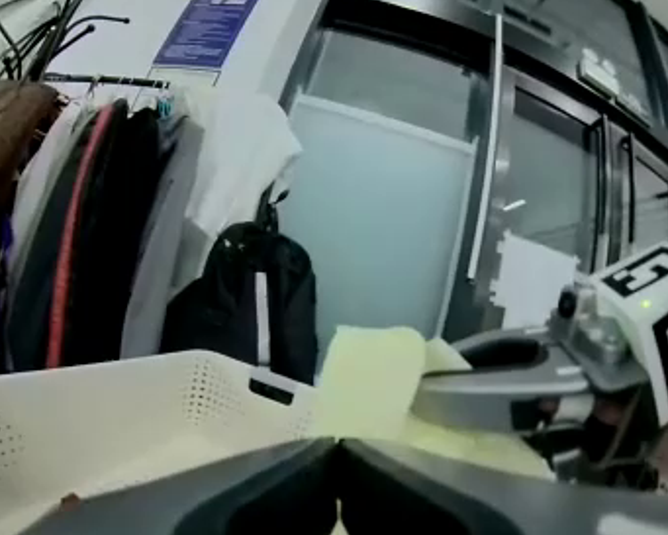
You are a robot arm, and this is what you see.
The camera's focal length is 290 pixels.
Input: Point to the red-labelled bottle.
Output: Not in view.
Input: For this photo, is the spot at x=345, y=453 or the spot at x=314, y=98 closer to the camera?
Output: The spot at x=345, y=453.
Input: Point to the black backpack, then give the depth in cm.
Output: x=253, y=306, 63.7 centimeters
